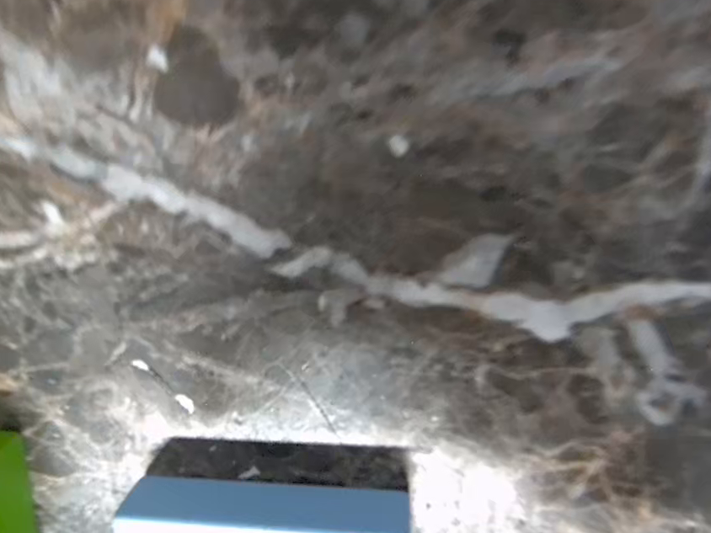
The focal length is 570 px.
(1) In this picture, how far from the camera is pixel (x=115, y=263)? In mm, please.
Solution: Somewhere near 111 millimeters.
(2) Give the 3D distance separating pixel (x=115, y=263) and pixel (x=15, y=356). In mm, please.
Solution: Around 33 millimeters, point to point.
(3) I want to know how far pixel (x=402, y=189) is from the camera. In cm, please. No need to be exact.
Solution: Pixel (x=402, y=189) sits about 10 centimeters away.
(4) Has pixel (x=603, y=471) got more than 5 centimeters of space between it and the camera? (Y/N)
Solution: Y
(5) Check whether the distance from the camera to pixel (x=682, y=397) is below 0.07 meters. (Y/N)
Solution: N
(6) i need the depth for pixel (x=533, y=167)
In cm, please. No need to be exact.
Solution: Approximately 10 centimeters.
